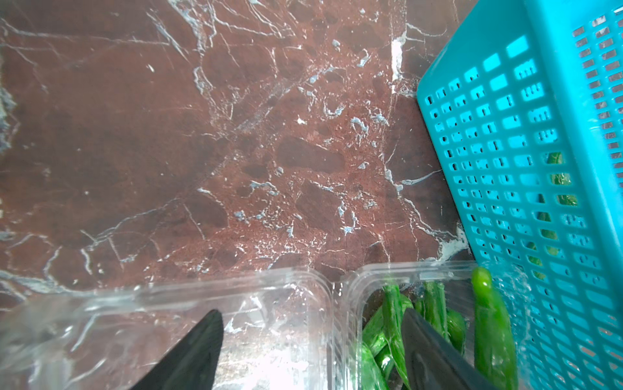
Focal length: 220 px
How far past the fingertips, in the pointing direction, is the pepper located at (494, 345), in millimetres? Digits only.
15

Compute the x-y correction (end-effector frame, no approach) needed to point the gripper at the teal basket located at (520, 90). Answer in millimetres.
101 right, 82 up

What depth does the camera see the teal basket at, in millimetres? Digits only.
105

What is the vertical displacement of the pepper located at (494, 345) from the gripper axis in the end effector's frame, in millimetres?
45 down

Determine the left-right offset of the pepper located at (494, 345) from the fingertips. Answer in millimetres.
109 right

